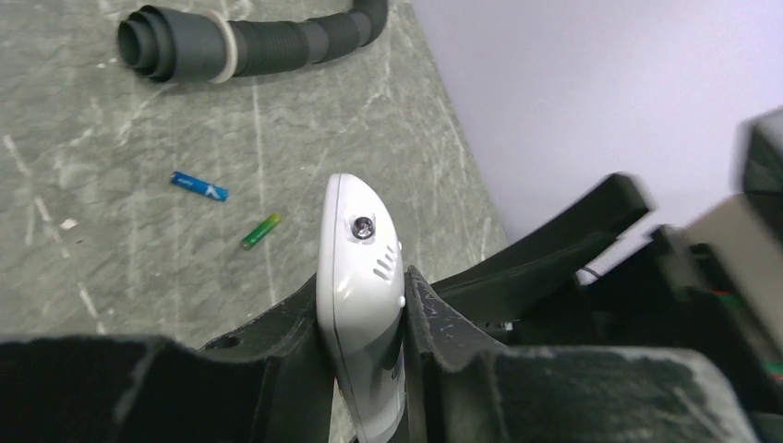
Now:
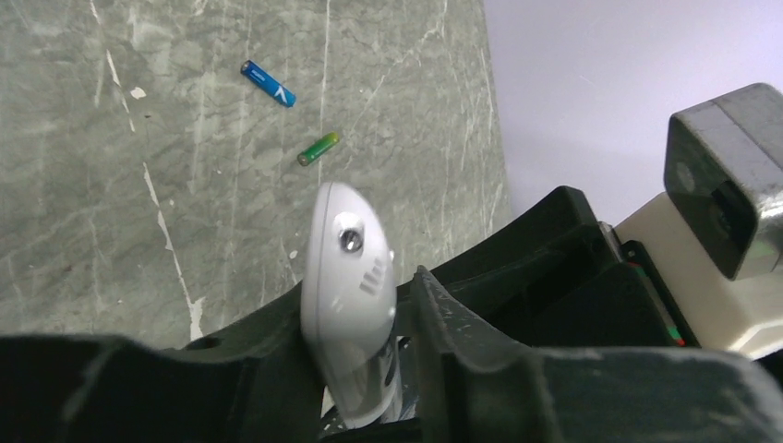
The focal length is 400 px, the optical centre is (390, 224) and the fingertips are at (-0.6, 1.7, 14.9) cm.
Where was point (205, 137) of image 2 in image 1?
[140, 247]
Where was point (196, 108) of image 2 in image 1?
[128, 223]
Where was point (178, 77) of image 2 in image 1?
[107, 202]
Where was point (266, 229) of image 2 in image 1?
[214, 316]
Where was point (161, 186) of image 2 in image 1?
[98, 299]
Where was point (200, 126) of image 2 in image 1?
[134, 238]
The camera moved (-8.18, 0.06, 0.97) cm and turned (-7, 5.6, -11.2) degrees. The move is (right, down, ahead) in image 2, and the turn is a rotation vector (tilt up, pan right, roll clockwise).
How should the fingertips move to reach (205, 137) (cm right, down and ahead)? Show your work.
Same point in image 1: (140, 247)
Lens distortion: small
With the camera's turn undone = (140, 247) rotated by (7, -5.6, 11.2) degrees = (85, 141)
Disparity in x = 85 - 205 = -120 px
Pixels from centre = 85 - 390 = -305 px
Depth = (focal length * move right - pixels from centre * move ahead) / disparity = (400 * (-8.18) - (-305) * 0.97) / (-120) = (-3272 - (-295.85)) / (-120) = -2976.15 / (-120) = 24.8 cm
Right of the camera = (x - centre x) * depth / focal length = (205 - 390) * 24.8 / 400 = -11.5 cm
Down from the camera = (y - centre y) * depth / focal length = (137 - 224) * 24.8 / 400 = -5.4 cm
From the fingertips = (right, down, depth) - fingertips = (-11.5, -5.4, 24.8) - (-0.6, 1.7, 14.9) = (-10.9, -7.1, 9.9) cm
Between the fingers? no
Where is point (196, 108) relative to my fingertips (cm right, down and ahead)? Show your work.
Same point in image 1: (128, 223)
Lens distortion: small
With the camera's turn undone = (128, 223) rotated by (7, -5.6, 11.2) degrees = (74, 112)
Disparity in x = 74 - 196 = -122 px
Pixels from centre = 74 - 390 = -316 px
Depth = (focal length * move right - pixels from centre * move ahead) / disparity = (400 * (-8.18) - (-316) * 0.97) / (-122) = (-3272 - (-306.52)) / (-122) = -2965.48 / (-122) = 24.3 cm
Right of the camera = (x - centre x) * depth / focal length = (196 - 390) * 24.3 / 400 = -11.8 cm
Down from the camera = (y - centre y) * depth / focal length = (108 - 224) * 24.3 / 400 = -7.0 cm
From the fingertips = (right, down, depth) - fingertips = (-11.8, -7.0, 24.3) - (-0.6, 1.7, 14.9) = (-11.2, -8.7, 9.4) cm
Between the fingers? no
